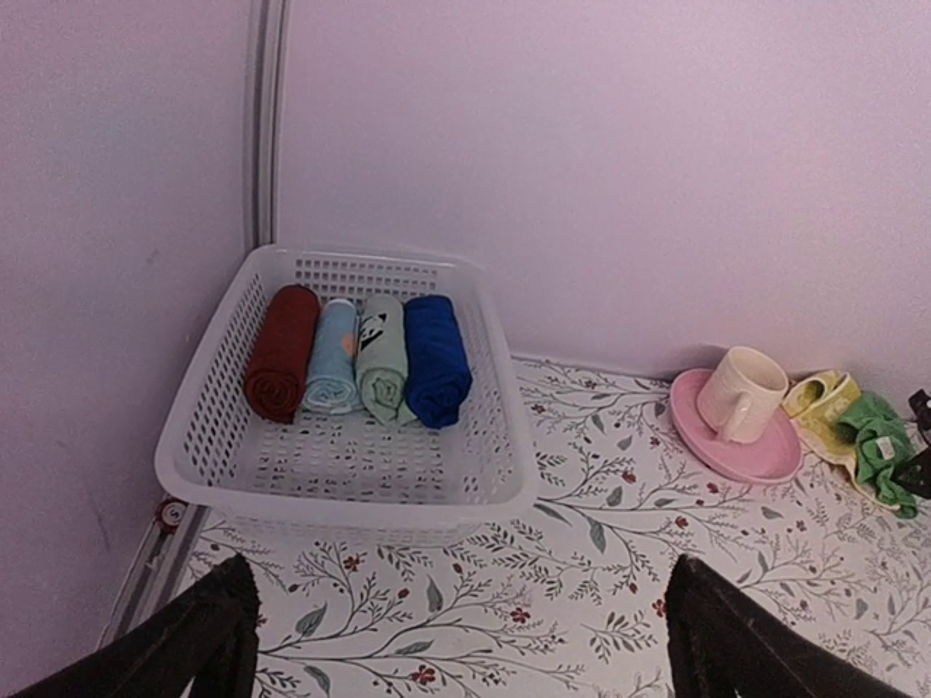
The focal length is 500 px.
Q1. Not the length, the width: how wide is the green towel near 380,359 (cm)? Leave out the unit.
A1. 4.7

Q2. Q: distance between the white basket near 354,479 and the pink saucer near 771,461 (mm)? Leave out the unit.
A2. 493

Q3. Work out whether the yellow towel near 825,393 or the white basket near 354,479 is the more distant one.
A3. yellow towel

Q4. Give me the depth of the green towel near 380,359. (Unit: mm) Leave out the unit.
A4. 459

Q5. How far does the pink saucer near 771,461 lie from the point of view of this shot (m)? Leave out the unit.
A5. 0.524

